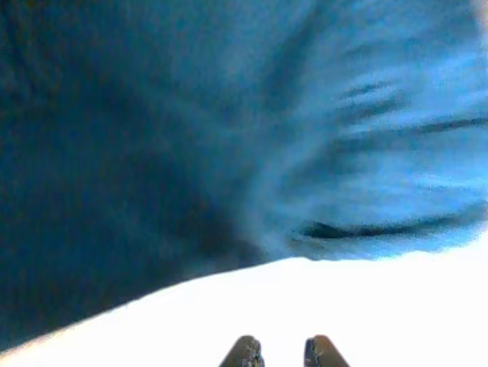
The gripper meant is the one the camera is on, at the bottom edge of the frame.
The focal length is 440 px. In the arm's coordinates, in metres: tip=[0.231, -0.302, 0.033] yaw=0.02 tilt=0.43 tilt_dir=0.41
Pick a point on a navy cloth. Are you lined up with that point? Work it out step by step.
Navy cloth: at (119, 134)
Spot straight below the gripper: (224, 273)
Gap right in the image ~ -0.026 m
Gap up in the image ~ 0.044 m
Image right, in the arm's axes = (cos(yaw), sin(yaw)) = (cos(0.02), sin(0.02)) = (1.000, 0.020)
Image up, in the arm's axes = (-sin(yaw), cos(yaw)) = (-0.020, 1.000)
Move = gap right * image right + gap up * image up = -0.026 * (1.000, 0.020) + 0.044 * (-0.020, 1.000) = (-0.027, 0.043) m
New position = tip + move = (0.231, -0.302) + (-0.027, 0.043) = (0.204, -0.259) m
Distance to move = sqrt((-0.027)**2 + 0.043**2) = 0.051 m
Lined up (within 0.02 m)? 0.051 >= 0.02, so no
